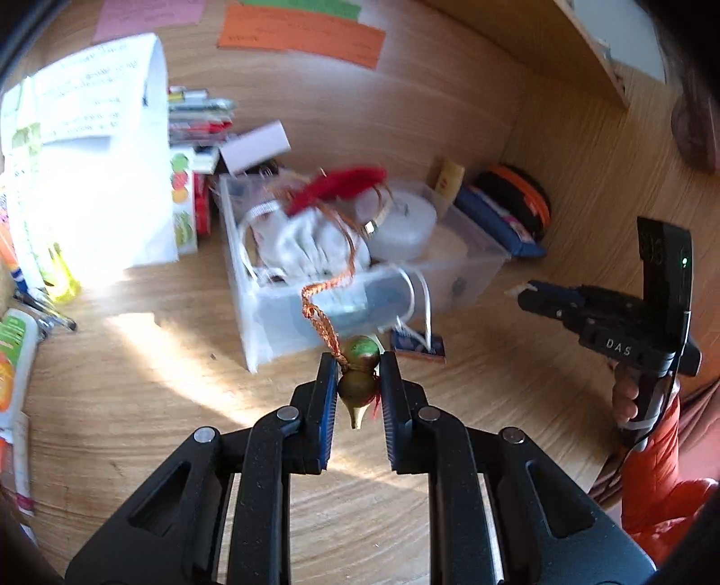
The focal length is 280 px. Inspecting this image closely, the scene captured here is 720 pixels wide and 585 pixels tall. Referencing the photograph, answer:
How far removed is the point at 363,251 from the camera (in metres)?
0.187

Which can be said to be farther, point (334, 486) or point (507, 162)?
point (507, 162)

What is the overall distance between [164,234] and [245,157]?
115 millimetres

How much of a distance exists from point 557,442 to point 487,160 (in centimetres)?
50.2

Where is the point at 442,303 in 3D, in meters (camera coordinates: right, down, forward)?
(0.079, 0.011, 0.259)

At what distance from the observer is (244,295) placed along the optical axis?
0.427 ft

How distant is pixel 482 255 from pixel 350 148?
0.784 ft

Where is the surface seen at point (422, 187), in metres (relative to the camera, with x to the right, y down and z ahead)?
(0.083, -0.137, 0.344)

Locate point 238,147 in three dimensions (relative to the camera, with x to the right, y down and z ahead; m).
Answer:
(-0.126, -0.149, 0.239)

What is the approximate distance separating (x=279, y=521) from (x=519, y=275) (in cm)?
45.3

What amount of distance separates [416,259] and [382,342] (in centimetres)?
7.4

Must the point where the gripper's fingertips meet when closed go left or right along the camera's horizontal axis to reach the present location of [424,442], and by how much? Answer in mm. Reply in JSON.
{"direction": "right", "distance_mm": 19}

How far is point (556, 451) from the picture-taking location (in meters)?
0.175

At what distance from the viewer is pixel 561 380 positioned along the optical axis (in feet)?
0.799

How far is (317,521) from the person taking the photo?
116 mm

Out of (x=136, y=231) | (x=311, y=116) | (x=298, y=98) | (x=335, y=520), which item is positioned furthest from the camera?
(x=311, y=116)

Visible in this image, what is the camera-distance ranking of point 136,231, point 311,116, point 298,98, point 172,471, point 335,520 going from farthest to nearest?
point 311,116
point 298,98
point 136,231
point 335,520
point 172,471

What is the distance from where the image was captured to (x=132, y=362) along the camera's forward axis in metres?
0.149

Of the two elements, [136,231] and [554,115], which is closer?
[136,231]

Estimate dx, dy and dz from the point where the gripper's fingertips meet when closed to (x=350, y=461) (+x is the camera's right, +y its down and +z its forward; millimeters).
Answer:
(-6, 72, 20)

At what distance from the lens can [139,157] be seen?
6.00 inches

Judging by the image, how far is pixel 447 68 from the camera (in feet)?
1.017

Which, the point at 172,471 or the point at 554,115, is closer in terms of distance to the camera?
the point at 172,471

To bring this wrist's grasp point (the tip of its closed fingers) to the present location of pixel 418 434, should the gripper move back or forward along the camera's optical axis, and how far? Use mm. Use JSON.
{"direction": "back", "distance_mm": 58}

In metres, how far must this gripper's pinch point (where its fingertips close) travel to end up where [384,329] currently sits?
0.110

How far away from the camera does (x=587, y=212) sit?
0.328m

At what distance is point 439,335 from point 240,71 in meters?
0.374
